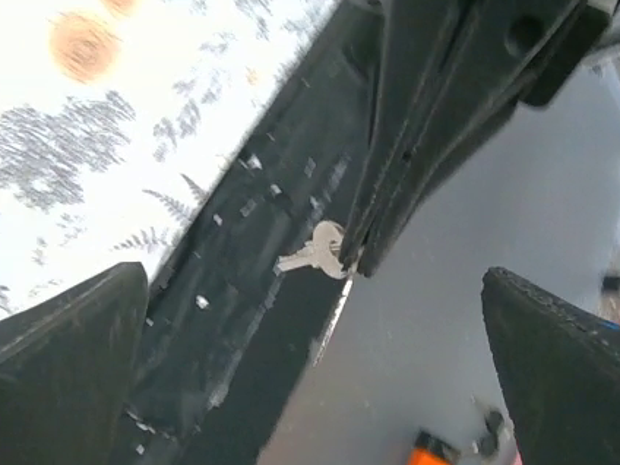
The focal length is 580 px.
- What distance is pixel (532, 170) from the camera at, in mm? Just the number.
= 627
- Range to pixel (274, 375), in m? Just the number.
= 0.391
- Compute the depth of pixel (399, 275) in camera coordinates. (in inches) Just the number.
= 18.8
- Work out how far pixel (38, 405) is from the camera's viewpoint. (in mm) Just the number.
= 96
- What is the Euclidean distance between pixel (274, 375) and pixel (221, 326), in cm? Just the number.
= 5.4
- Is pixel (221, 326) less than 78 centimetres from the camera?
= Yep.
